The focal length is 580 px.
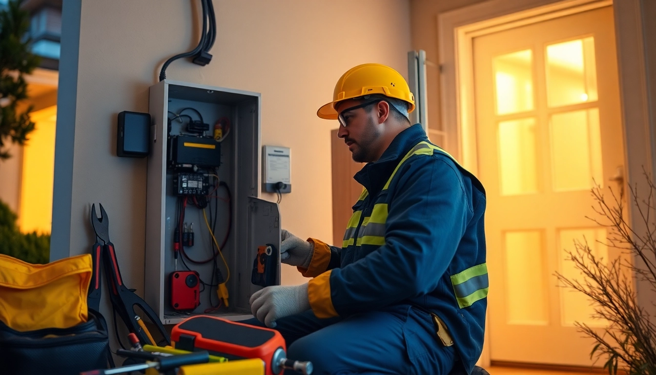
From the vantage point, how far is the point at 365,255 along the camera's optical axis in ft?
5.78

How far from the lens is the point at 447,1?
3.95 meters

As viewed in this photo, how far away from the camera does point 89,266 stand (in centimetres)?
172

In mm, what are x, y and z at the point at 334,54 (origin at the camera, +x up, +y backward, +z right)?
(814, -3543, 37)

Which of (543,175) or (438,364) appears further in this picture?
(543,175)

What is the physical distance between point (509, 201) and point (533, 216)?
18cm

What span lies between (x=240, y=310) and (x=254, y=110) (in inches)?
38.3

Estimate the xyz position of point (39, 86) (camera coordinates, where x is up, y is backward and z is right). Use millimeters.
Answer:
(579, -3299, -1651)

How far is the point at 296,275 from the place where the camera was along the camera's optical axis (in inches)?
126

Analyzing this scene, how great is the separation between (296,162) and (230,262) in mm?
709

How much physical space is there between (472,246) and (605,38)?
7.79 feet

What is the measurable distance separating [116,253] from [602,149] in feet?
9.02

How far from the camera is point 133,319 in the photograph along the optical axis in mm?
2311

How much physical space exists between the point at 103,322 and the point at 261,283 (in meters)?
0.75

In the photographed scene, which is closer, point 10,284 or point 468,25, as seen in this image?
point 10,284

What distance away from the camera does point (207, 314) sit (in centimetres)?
268

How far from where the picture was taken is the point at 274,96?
3.20 metres

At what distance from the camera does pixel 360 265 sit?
4.98ft

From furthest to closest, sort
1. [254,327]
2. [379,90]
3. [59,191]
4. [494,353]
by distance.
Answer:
1. [494,353]
2. [59,191]
3. [379,90]
4. [254,327]

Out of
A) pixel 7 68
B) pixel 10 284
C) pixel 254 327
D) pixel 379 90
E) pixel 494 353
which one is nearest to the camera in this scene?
pixel 254 327

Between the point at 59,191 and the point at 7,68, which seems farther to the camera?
the point at 7,68

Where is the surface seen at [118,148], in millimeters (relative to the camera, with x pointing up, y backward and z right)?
(169, -2518, -913)

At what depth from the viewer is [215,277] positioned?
9.29 ft
